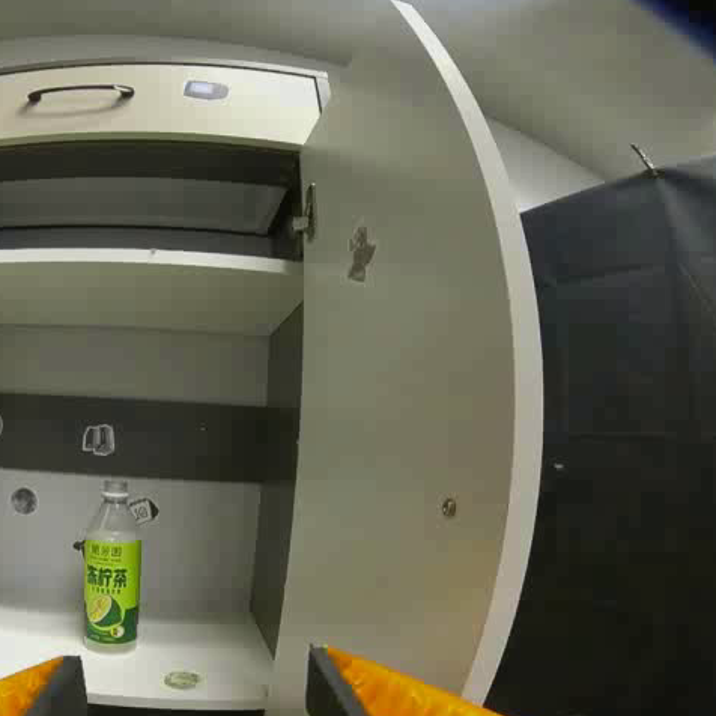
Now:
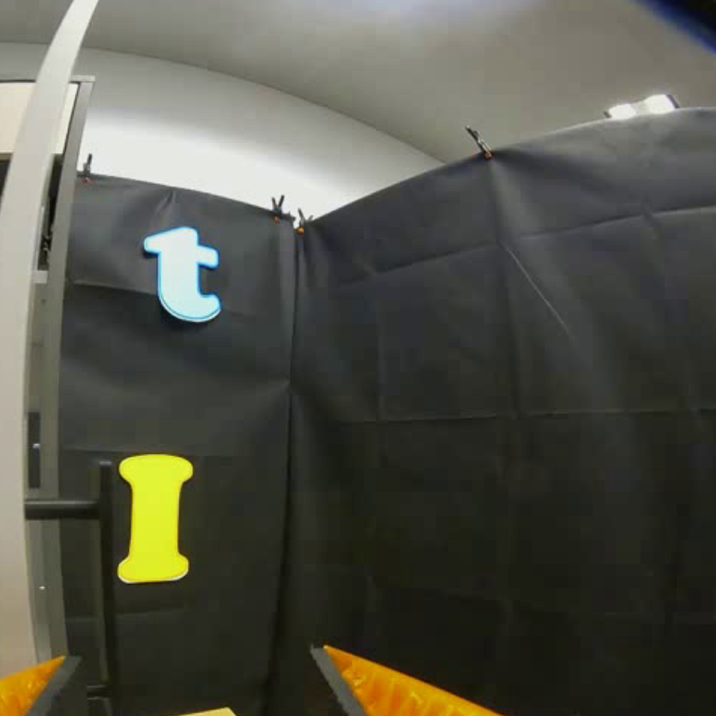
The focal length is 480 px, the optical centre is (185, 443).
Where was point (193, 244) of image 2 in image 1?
hidden
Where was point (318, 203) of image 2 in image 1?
hidden
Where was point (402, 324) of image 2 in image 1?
[585, 337]
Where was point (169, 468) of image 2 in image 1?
hidden
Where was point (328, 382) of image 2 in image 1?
hidden
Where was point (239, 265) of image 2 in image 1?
hidden
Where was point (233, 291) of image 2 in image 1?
hidden
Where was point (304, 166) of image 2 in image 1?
hidden
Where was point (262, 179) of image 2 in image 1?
hidden
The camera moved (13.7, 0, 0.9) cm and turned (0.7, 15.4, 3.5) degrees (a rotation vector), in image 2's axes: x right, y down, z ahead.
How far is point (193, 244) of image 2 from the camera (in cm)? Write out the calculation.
Same point in image 1: hidden, so can't triangulate
Estimated depth ≈ 110.9 cm
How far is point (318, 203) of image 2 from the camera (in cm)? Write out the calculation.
Same point in image 1: hidden, so can't triangulate
Estimated depth ≈ 138.4 cm
